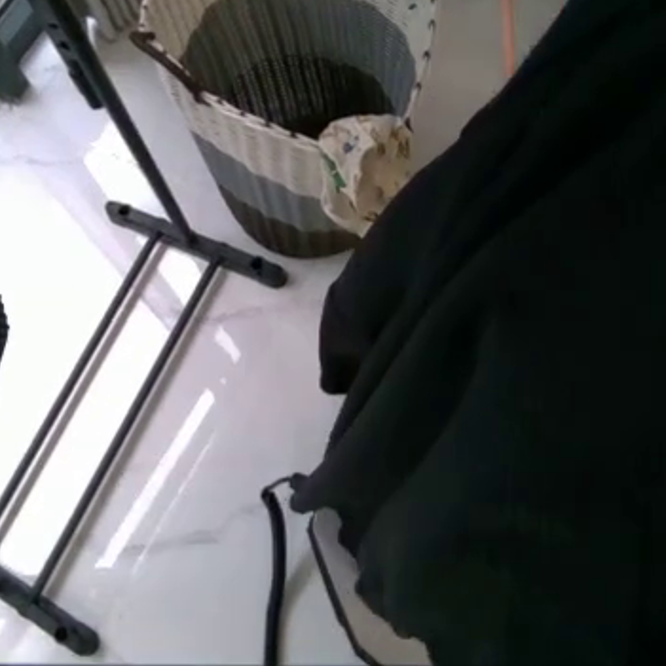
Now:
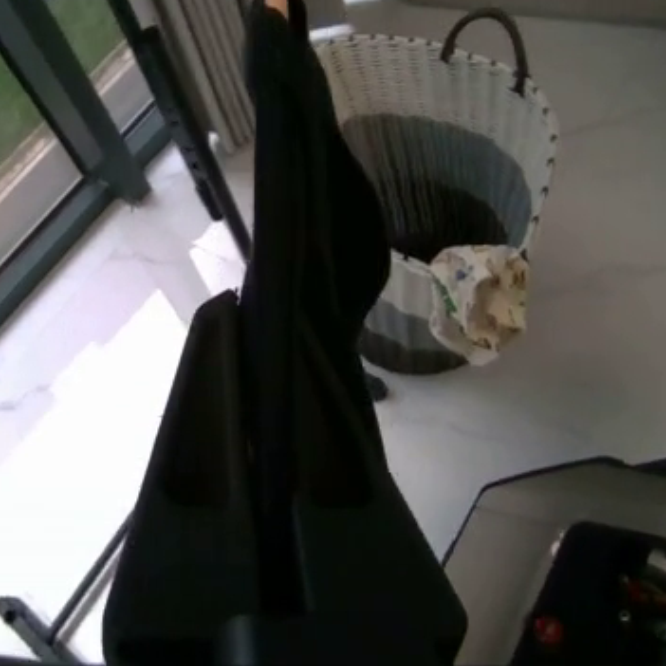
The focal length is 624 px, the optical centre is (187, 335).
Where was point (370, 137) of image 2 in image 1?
[255, 12]
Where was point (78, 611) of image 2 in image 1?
[2, 523]
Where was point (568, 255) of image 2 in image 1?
[452, 126]
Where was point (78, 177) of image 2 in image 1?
out of view
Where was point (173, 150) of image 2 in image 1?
[51, 40]
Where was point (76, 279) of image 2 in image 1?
out of view
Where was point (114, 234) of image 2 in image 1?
out of view
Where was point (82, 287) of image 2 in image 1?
out of view
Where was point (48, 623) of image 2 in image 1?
out of view
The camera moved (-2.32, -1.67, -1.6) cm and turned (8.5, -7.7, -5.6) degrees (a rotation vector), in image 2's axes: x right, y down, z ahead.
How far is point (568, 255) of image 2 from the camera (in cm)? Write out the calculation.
In image 1: (452, 126)
Lens distortion: small
Corrected for the turn = (452, 126) rotated by (-8.5, 7.7, 5.6) degrees = (562, 245)
Parallax in y = 245 - 255 = -10 px
Pixels from centre = 245 - 335 = -90 px
Depth = (focal length · move down - pixels from centre · move ahead) / parallax = (624 · (-1.67) - (-90) · (-1.6)) / (-10) = (-1042.08 - 144) / (-10) = -1186.08 / (-10) = 118.6 cm
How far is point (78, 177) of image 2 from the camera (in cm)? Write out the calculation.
In image 1: out of view, so can't triangulate
Estimated depth ≈ 164.4 cm
